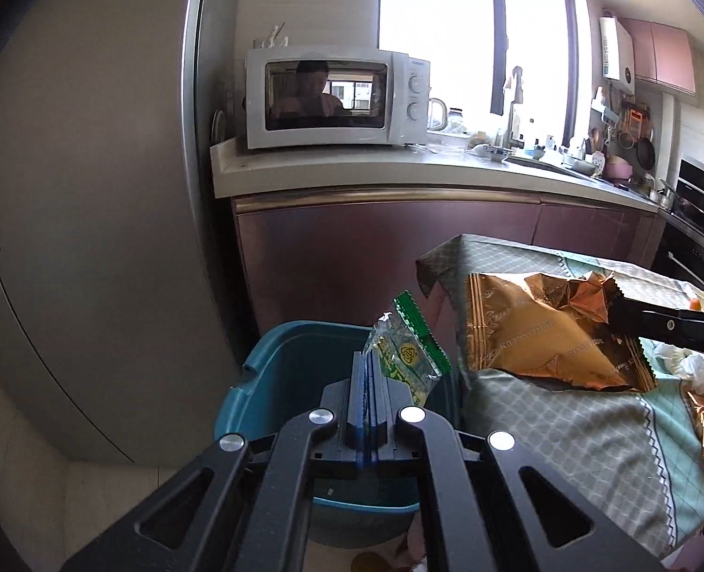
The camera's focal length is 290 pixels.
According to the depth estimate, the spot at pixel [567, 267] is 0.337 meters from the camera.
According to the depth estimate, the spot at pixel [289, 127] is 0.567 meters from the camera.
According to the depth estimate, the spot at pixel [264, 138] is 0.560 meters from the camera.
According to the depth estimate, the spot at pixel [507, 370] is 0.113 meters from the camera.
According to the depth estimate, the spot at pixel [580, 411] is 0.149 meters from the camera.
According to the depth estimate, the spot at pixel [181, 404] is 0.512 meters from the camera.
